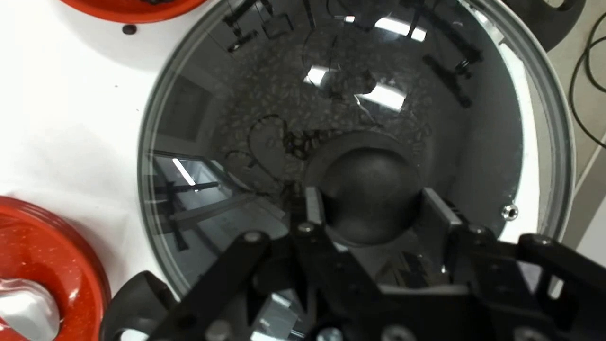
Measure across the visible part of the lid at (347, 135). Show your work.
Physical size ≈ 24.2 cm
Opposite edges: (139, 151), (568, 120)
Apparent size = √((568 - 139)² + (151 - 120)²) = 430 px
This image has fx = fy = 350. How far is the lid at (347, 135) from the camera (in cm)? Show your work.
Distance from the camera = focal length · physical size / apparent size = 350 · 24.2 / 430 = 19.7 cm
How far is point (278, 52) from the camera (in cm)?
20.2
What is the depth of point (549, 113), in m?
0.20
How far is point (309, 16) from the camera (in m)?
0.20
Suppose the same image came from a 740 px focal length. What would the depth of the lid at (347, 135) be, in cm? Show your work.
Distance from the camera = focal length · physical size / apparent size = 740 · 24.2 / 430 = 41.6 cm
